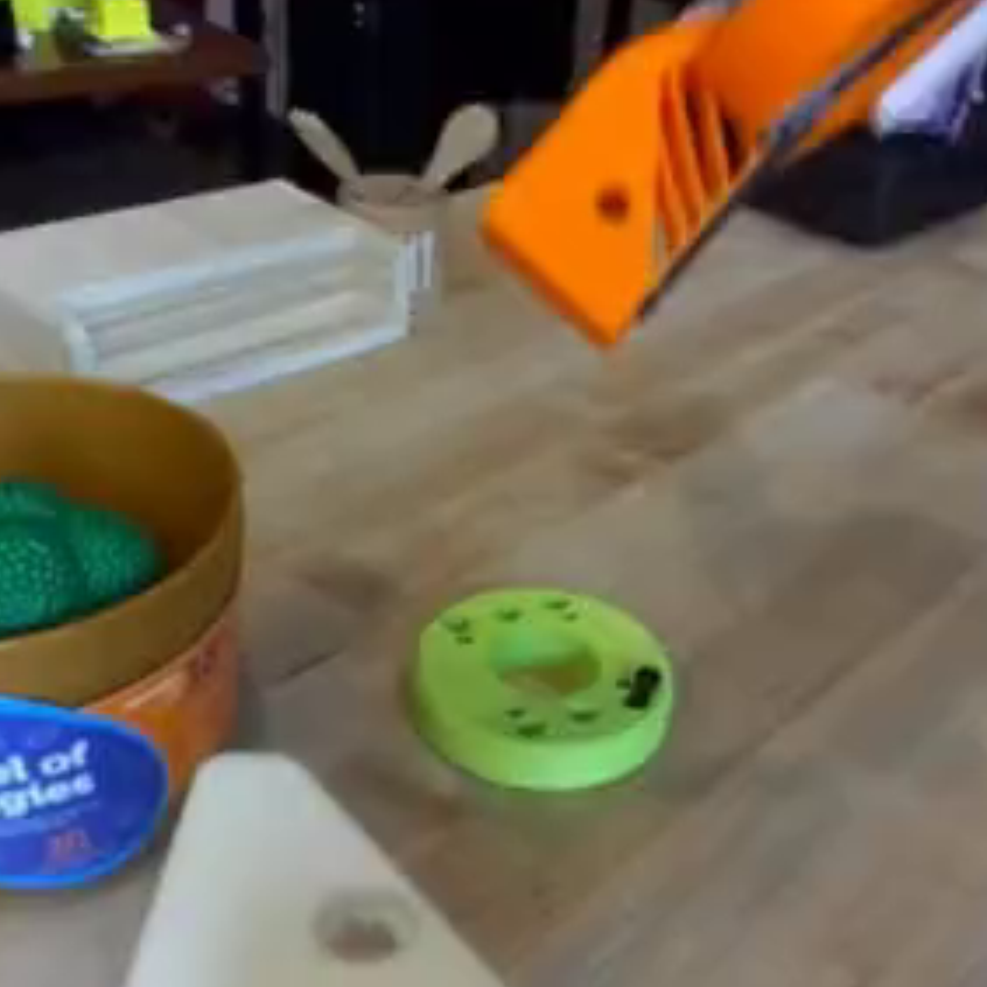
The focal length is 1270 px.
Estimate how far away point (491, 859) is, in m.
0.383
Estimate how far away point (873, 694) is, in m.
0.461
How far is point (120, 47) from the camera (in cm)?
147.5
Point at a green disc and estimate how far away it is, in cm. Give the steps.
Position in the image: (544, 673)
Edge pixels: (411, 689), (673, 689)
Span in the image = 673 − 411 = 262 px
Real span ≈ 8.7 cm
Depth = focal length × real span / span in the image = 1270 × 8.7 / 262 = 42.2 cm
